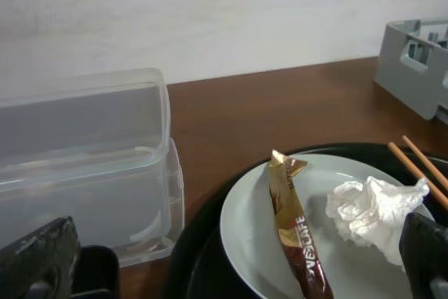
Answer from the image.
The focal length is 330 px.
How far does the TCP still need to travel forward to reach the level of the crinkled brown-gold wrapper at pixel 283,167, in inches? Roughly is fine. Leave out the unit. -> 8
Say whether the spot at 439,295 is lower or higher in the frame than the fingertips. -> lower
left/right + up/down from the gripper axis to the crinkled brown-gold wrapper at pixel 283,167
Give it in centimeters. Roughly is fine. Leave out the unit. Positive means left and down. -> [-4, 13]
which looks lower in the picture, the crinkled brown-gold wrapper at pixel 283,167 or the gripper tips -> the gripper tips
